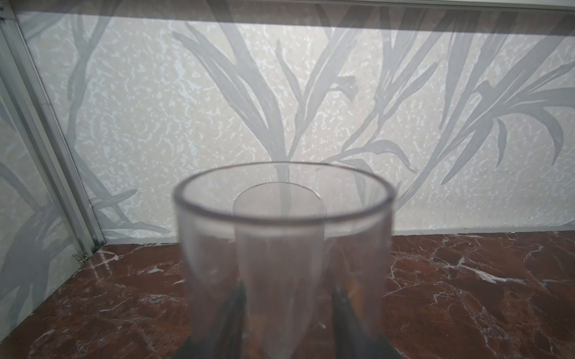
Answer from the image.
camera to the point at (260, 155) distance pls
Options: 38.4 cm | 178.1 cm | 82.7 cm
38.4 cm

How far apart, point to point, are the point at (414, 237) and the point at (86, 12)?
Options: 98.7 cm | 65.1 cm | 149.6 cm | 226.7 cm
65.1 cm

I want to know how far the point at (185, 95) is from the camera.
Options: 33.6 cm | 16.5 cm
33.6 cm

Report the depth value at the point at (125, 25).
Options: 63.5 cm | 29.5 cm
29.5 cm

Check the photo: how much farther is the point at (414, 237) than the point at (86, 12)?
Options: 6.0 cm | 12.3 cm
12.3 cm

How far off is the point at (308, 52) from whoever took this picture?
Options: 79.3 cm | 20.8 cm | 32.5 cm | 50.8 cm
32.5 cm

